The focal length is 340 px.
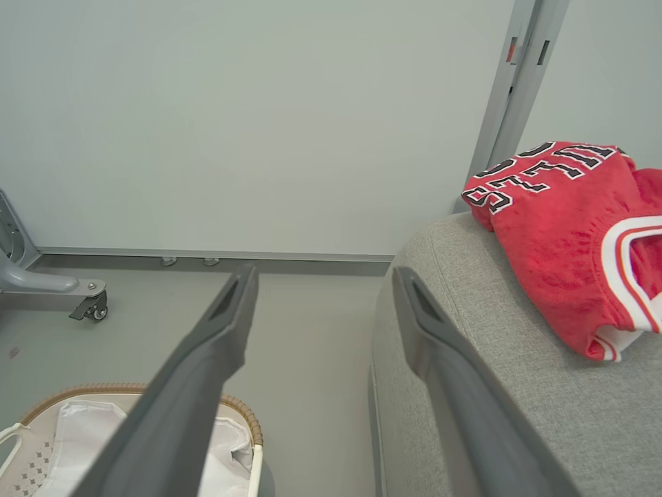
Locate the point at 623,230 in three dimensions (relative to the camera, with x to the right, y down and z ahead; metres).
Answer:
(0.214, -0.013, 0.252)

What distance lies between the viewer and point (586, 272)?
0.232m

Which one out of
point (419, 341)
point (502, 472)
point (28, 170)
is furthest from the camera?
point (28, 170)

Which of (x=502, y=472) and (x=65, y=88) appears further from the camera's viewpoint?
(x=65, y=88)

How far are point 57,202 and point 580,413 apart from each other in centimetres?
88.3

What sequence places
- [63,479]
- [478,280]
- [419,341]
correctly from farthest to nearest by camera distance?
[63,479]
[478,280]
[419,341]

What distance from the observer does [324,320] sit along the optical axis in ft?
2.298

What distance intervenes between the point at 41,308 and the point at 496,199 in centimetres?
89.3

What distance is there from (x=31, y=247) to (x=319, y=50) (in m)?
0.767

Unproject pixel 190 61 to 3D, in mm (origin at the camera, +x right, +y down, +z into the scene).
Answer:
(-227, -303, 527)

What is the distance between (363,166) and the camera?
0.643m

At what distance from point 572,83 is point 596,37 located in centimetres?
7.0

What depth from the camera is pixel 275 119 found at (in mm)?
587

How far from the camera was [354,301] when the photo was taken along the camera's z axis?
2.448 feet

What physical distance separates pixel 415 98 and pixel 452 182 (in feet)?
0.595

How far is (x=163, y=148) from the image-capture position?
0.609 meters

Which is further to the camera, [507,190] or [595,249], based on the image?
[507,190]

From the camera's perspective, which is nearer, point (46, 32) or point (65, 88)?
point (46, 32)

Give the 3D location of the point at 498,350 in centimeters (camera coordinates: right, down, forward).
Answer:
(12.3, 7.5, 25.4)

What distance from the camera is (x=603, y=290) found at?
21.5 cm

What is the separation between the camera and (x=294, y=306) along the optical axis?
729mm

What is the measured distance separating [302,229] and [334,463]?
43.0cm

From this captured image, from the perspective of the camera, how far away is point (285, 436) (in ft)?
1.673
